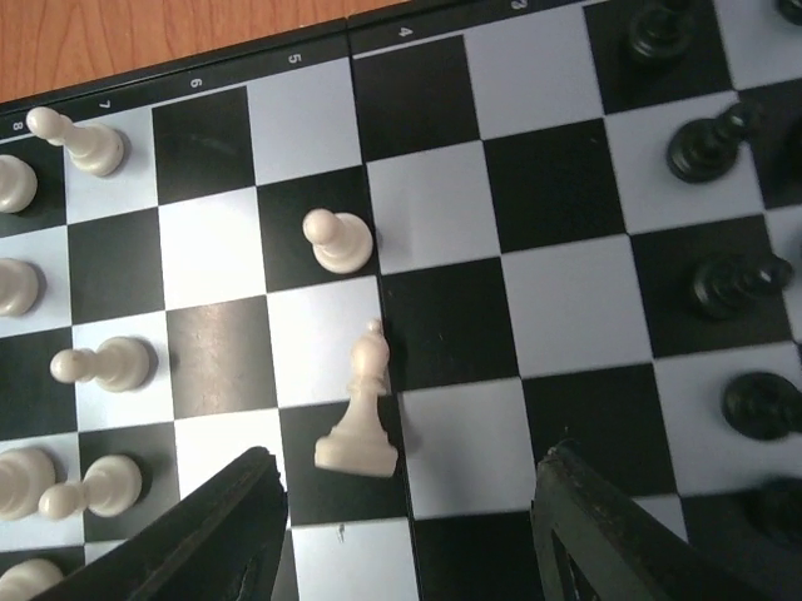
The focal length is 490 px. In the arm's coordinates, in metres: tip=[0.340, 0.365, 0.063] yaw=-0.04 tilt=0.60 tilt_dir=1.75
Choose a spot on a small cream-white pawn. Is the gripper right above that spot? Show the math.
Small cream-white pawn: pixel (357, 447)
Going straight down, the gripper lands at: (425, 448)
Gap right in the image ≈ -0.014 m
Gap up in the image ≈ 0.001 m
Image right, in the arm's axes = (cos(yaw), sin(yaw)) = (cos(-0.04), sin(-0.04)) = (0.999, -0.040)
Image up, in the arm's axes = (-sin(yaw), cos(yaw)) = (0.040, 0.999)
Move = gap right · image right + gap up · image up = -0.014 · (0.999, -0.040) + 0.001 · (0.040, 0.999) = (-0.014, 0.002) m
Target = tip + move = (0.340, 0.365) + (-0.014, 0.002) = (0.326, 0.367) m
Distance to move = √((-0.014)² + 0.002²) = 0.014 m
Lined up (within 0.02 m)? 0.014 < 0.02, so yes
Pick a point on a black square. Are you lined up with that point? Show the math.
Black square: pixel (204, 153)
Going straight down, the gripper lands at: (425, 448)
Gap right in the image ≈ -0.065 m
Gap up in the image ≈ 0.082 m
Image right, in the arm's axes = (cos(yaw), sin(yaw)) = (cos(-0.04), sin(-0.04)) = (0.999, -0.040)
Image up, in the arm's axes = (-sin(yaw), cos(yaw)) = (0.040, 0.999)
Move = gap right · image right + gap up · image up = -0.065 · (0.999, -0.040) + 0.082 · (0.040, 0.999) = (-0.062, 0.085) m
Target = tip + move = (0.340, 0.365) + (-0.062, 0.085) = (0.278, 0.450) m
Distance to move = √((-0.062)² + 0.085²) = 0.105 m
Lined up (within 0.02 m)? 0.105 ≥ 0.02, so no
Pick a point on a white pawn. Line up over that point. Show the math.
White pawn: pixel (95, 149)
Going straight down, the gripper lands at: (425, 448)
Gap right in the image ≈ -0.097 m
Gap up in the image ≈ 0.083 m
Image right, in the arm's axes = (cos(yaw), sin(yaw)) = (cos(-0.04), sin(-0.04)) = (0.999, -0.040)
Image up, in the arm's axes = (-sin(yaw), cos(yaw)) = (0.040, 0.999)
Move = gap right · image right + gap up · image up = -0.097 · (0.999, -0.040) + 0.083 · (0.040, 0.999) = (-0.094, 0.087) m
Target = tip + move = (0.340, 0.365) + (-0.094, 0.087) = (0.246, 0.452) m
Distance to move = √((-0.094)² + 0.087²) = 0.128 m
Lined up before moving (within 0.02 m)? 0.128 ≥ 0.02, so no
